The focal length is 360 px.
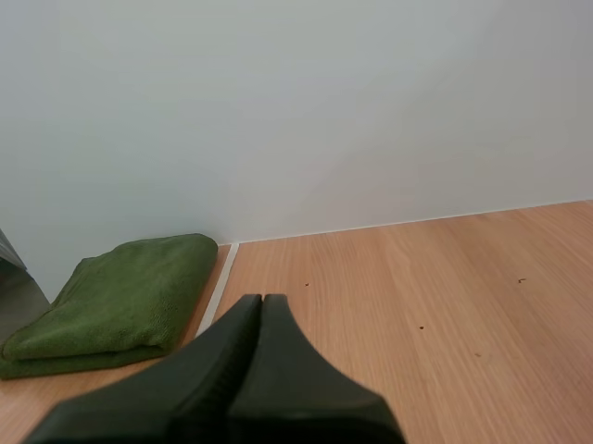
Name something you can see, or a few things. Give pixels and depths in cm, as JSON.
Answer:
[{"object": "towel", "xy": [119, 295], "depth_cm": 37.4}]

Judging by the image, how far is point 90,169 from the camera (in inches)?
18.34

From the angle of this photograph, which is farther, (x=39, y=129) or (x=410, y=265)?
(x=39, y=129)

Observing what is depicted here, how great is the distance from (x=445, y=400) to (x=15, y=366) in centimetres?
37.7

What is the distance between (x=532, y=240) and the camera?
15.89 inches

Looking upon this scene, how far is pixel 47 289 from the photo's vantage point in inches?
22.28

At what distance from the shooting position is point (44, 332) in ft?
1.101

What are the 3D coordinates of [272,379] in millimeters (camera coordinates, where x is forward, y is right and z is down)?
(66, -6, 30)

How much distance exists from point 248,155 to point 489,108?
0.956 ft

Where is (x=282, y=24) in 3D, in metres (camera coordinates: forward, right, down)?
(0.380, -0.022, -0.208)

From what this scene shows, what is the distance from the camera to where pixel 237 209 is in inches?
19.25

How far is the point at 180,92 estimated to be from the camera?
1.364ft

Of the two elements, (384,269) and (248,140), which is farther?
(248,140)

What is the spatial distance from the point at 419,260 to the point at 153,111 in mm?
357

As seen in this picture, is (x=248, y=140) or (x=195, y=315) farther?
(x=248, y=140)

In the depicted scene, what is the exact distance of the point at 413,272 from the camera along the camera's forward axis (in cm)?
38.7

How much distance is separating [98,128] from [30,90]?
0.082m

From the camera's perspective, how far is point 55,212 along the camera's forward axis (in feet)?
1.634
